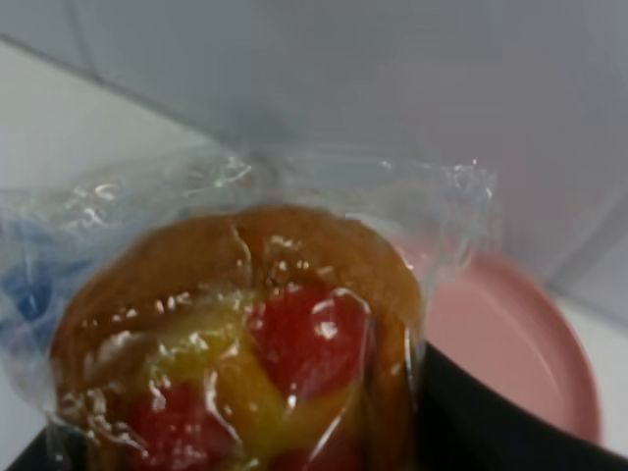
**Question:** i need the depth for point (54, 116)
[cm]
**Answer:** 47.5

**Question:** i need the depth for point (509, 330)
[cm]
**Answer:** 40.6

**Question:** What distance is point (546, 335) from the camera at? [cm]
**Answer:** 40.3

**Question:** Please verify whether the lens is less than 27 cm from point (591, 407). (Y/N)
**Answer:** N

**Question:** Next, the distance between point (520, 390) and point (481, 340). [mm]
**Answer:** 38

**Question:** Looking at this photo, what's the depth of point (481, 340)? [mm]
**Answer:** 400

